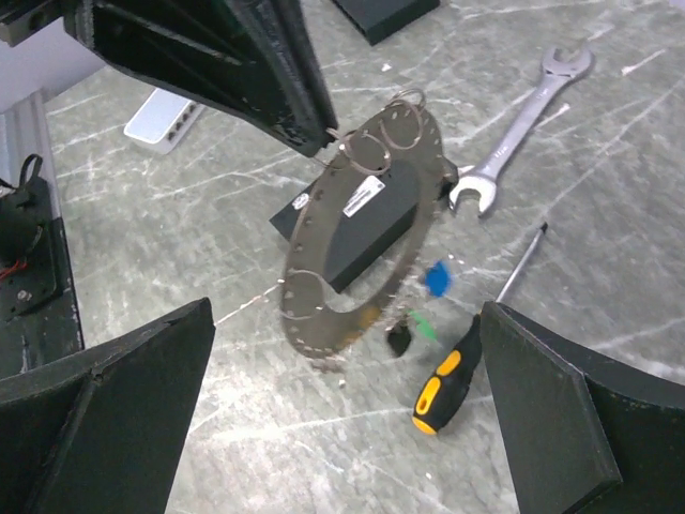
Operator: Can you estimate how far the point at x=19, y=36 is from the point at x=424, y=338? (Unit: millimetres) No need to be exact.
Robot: 325
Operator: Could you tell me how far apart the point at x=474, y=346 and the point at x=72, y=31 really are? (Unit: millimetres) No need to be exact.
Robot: 309
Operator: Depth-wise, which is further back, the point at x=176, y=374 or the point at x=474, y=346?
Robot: point at x=474, y=346
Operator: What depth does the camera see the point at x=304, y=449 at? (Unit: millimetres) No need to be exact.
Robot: 376
